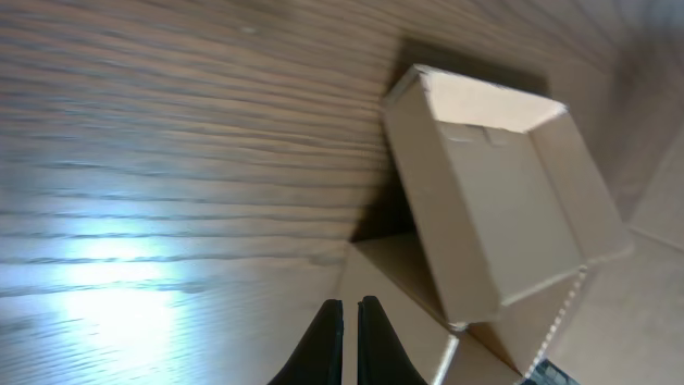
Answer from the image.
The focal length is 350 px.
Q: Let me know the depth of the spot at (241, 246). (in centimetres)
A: That's 20.9 centimetres.
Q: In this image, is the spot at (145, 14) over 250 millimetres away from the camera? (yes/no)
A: No.
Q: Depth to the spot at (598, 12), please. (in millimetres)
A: About 333 millimetres from the camera.
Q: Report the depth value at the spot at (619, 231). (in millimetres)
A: Roughly 286 millimetres from the viewpoint.
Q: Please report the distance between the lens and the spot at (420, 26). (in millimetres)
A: 217 millimetres.
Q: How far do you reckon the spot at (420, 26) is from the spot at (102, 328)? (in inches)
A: My estimate is 9.7 inches.
